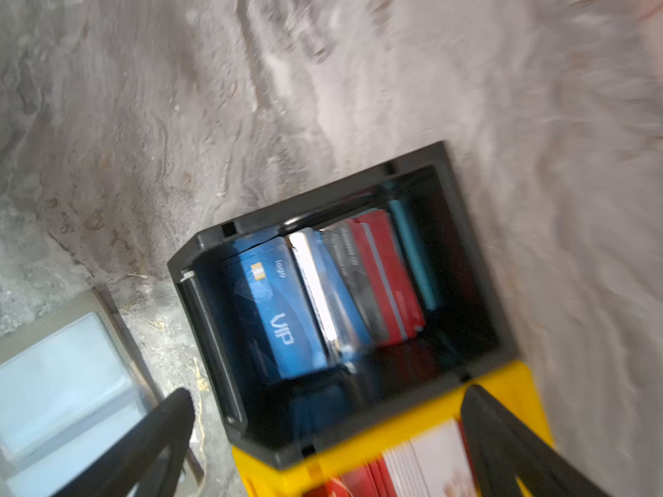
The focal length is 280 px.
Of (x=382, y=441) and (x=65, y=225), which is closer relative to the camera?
(x=382, y=441)

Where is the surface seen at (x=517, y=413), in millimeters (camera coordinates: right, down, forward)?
(103, 86, 157)

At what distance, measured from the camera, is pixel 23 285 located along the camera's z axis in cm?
20.4

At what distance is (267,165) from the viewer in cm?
22.3

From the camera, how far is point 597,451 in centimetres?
24.7

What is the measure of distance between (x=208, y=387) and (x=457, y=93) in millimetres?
308

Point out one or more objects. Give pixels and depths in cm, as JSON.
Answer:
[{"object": "credit cards", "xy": [334, 293], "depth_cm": 20.5}, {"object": "black bin", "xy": [205, 326], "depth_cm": 17.9}, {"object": "whitish card", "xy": [312, 280], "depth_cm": 20.4}, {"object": "blue-teal VIP card", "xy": [279, 310], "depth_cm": 20.5}]

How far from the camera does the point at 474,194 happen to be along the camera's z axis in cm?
24.1

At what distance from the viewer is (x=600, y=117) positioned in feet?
0.838

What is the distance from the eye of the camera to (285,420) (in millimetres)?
168

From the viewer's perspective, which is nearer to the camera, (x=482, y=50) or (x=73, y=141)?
(x=73, y=141)

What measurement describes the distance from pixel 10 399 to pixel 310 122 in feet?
0.955

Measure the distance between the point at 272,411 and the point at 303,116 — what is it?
8.15 inches

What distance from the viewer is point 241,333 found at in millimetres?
207

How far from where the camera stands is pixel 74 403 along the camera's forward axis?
0.197 metres

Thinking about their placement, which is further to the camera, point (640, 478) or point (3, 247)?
point (640, 478)

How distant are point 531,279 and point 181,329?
0.294 meters

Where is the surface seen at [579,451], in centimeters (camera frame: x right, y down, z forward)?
(21.3, 16.3, 24.5)
